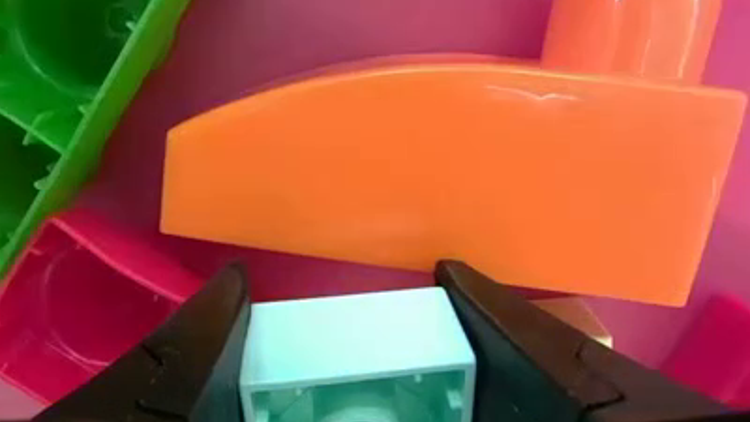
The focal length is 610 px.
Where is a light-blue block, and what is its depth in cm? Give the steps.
Pixel: (360, 359)
Endpoints: (245, 414), (471, 409)
Span in pixels = √((471 − 245)² + (414 − 409)²) = 226 px
True span ≈ 3.1 cm
Depth = focal length × true span ÷ span in pixels = 610 × 3.1 ÷ 226 = 8.4 cm
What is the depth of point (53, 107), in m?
0.110
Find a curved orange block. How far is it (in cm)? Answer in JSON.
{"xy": [535, 171], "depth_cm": 10.3}
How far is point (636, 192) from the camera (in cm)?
10.2
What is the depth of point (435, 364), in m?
0.081
